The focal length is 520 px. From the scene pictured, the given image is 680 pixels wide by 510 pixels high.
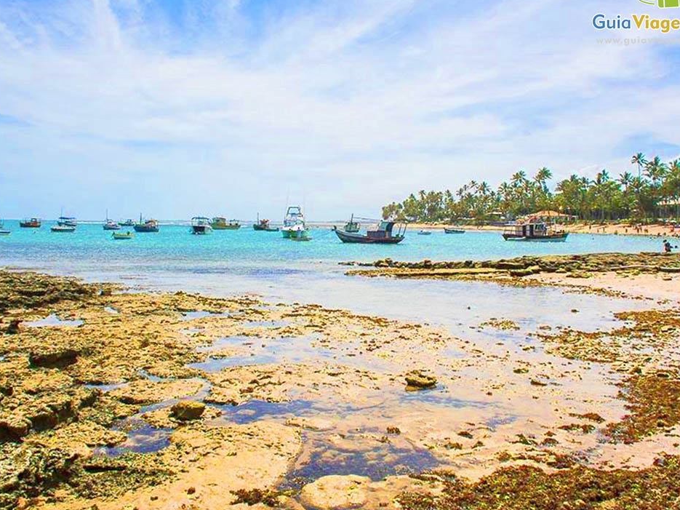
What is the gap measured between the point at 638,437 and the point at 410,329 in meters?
9.43

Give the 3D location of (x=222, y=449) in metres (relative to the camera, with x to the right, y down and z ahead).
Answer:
(-1.61, 2.68, 7.33)

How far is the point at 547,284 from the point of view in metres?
28.9

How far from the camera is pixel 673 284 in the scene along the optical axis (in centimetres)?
2633

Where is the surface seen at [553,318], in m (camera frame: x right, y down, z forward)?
(7.58, 2.25, 18.37)

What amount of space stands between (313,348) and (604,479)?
28.6ft

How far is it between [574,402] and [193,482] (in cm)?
662

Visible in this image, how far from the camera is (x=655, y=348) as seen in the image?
1316 cm

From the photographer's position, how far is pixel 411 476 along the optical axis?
257 inches

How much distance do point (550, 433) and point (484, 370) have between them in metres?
3.73

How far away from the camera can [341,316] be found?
19364mm

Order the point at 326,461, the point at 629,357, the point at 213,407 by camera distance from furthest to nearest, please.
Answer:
the point at 629,357 > the point at 213,407 > the point at 326,461

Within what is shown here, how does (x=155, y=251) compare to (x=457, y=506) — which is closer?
(x=457, y=506)

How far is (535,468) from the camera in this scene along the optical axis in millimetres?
6511

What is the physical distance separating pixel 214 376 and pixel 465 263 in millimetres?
32393

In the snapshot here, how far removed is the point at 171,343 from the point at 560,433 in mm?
9991

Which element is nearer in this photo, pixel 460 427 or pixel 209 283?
pixel 460 427

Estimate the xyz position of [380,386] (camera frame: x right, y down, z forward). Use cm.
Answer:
(82, 264, 1049)

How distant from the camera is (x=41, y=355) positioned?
11331 millimetres

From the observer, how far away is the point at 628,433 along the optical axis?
760cm

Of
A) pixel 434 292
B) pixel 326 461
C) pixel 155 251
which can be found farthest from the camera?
pixel 155 251

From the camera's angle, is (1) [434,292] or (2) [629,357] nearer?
(2) [629,357]

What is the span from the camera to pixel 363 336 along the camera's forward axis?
614 inches
